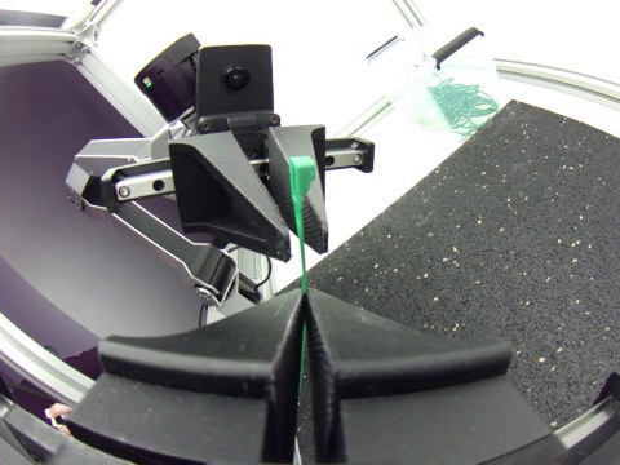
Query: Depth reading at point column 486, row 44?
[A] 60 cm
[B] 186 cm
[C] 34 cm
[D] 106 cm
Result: [C]
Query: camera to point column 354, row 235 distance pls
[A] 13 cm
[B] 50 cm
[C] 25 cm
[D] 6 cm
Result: [B]
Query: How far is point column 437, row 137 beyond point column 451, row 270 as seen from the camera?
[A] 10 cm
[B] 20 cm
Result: [B]
